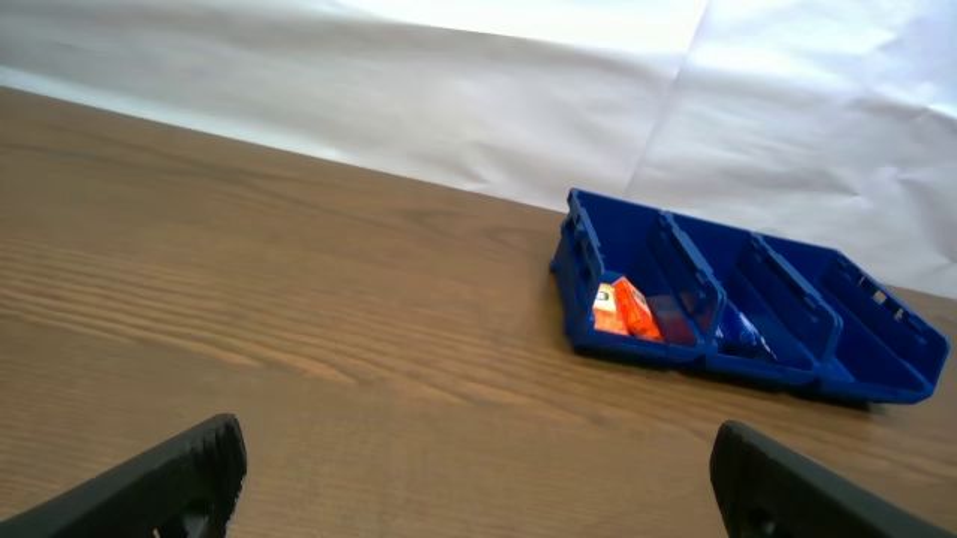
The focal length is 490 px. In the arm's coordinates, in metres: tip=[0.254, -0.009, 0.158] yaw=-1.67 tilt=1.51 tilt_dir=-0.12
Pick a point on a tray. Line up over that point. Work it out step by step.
Tray: pixel (576, 277)
Going straight down, the gripper lands: below the picture
Offset right in the picture: about 0.103 m
Offset up in the picture: about 0.290 m
Picture right, in the arm's axes = (cos(yaw), sin(yaw)) = (cos(-1.67), sin(-1.67)) = (-0.099, -0.995)
Picture up, in the arm's axes = (-sin(yaw), cos(yaw)) = (0.995, -0.099)
Move = offset right * picture right + offset up * picture up = 0.103 * (-0.099, -0.995) + 0.290 * (0.995, -0.099) = (0.278, -0.131) m
New position = tip + move = (0.254, -0.009) + (0.278, -0.131) = (0.532, -0.140) m
Distance to move = sqrt(0.278^2 + (-0.131)^2) = 0.307 m
Already lined up (within 0.02 m)? 0.307 >= 0.02, so no
